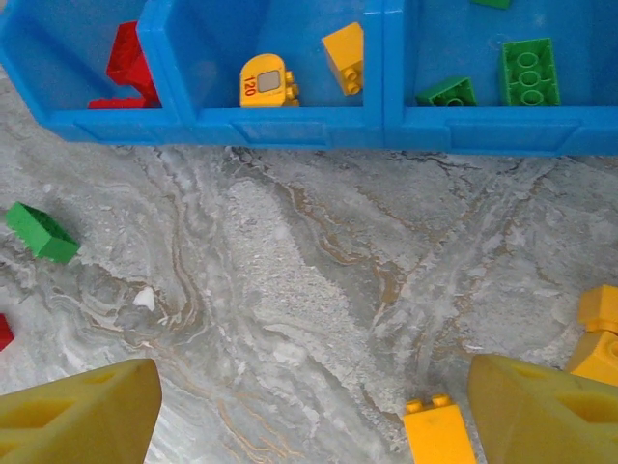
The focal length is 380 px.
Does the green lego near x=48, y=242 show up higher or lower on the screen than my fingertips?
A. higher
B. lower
A. higher
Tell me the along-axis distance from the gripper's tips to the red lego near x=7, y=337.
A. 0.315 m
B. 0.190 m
B. 0.190 m
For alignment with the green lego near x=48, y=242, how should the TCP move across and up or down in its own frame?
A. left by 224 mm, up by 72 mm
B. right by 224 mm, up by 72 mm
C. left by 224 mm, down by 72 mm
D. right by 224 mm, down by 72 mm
C. left by 224 mm, down by 72 mm
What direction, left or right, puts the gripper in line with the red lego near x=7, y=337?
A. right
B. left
B. left
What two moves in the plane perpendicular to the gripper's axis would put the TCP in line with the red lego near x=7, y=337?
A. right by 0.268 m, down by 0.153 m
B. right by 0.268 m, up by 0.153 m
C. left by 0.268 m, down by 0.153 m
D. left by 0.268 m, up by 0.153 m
C. left by 0.268 m, down by 0.153 m
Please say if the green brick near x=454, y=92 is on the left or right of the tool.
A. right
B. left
A. right
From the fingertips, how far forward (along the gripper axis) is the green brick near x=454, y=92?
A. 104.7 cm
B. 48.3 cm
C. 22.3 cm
C. 22.3 cm
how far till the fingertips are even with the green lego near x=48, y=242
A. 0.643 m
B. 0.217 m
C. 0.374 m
B. 0.217 m
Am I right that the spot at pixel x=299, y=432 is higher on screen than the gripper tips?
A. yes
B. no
B. no
